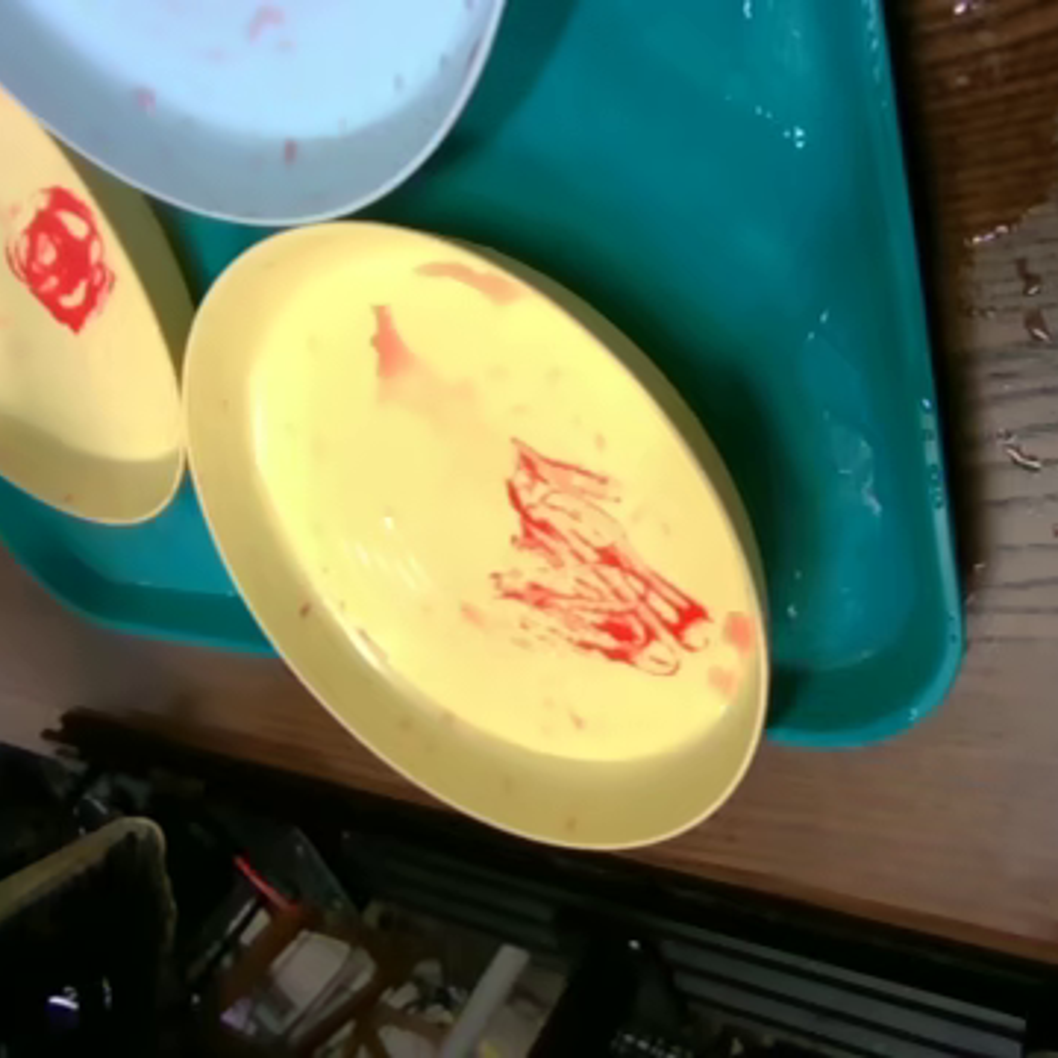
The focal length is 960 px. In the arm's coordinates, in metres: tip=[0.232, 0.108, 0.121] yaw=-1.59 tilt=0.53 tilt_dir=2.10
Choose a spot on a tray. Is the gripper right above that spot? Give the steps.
Tray: pixel (668, 160)
Spot straight below the gripper: (902, 352)
Offset right in the image ≈ -0.052 m
Offset up in the image ≈ 0.024 m
Image right, in the arm's axes = (cos(yaw), sin(yaw)) = (cos(-1.59), sin(-1.59)) = (-0.019, -1.000)
Image up, in the arm's axes = (-sin(yaw), cos(yaw)) = (1.000, -0.019)
Move = offset right × image right + offset up × image up = -0.052 × (-0.019, -1.000) + 0.024 × (1.000, -0.019) = (0.025, 0.052) m
Goal = tip + move = (0.232, 0.108) + (0.025, 0.052) = (0.257, 0.160) m
Distance to move = √(0.025² + 0.052²) = 0.058 m
Lined up (within 0.02 m)? 0.058 ≥ 0.02, so no
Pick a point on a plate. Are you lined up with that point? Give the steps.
Plate: pixel (480, 527)
Spot straight below the gripper: (902, 352)
Offset right in the image ≈ -0.102 m
Offset up in the image ≈ -0.082 m
Image right, in the arm's axes = (cos(yaw), sin(yaw)) = (cos(-1.59), sin(-1.59)) = (-0.019, -1.000)
Image up, in the arm's axes = (-sin(yaw), cos(yaw)) = (1.000, -0.019)
Move = offset right × image right + offset up × image up = -0.102 × (-0.019, -1.000) + (-0.082) × (1.000, -0.019) = (-0.080, 0.104) m
Goal = tip + move = (0.232, 0.108) + (-0.080, 0.104) = (0.152, 0.212) m
Distance to move = √((-0.080)² + 0.104²) = 0.131 m
Lined up (within 0.02 m)? 0.131 ≥ 0.02, so no
